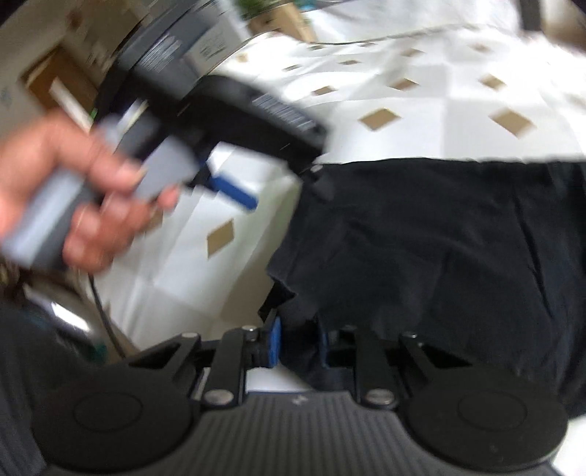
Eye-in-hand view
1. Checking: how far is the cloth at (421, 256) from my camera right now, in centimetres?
About 18.3 cm.
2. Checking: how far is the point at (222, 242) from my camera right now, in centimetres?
About 33.4 cm.
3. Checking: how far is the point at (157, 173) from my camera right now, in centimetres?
About 14.4 cm.
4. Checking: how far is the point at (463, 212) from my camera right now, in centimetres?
About 18.3 cm.
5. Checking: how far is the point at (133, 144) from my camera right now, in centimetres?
About 12.6 cm.
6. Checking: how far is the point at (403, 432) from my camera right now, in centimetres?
About 4.4 cm.
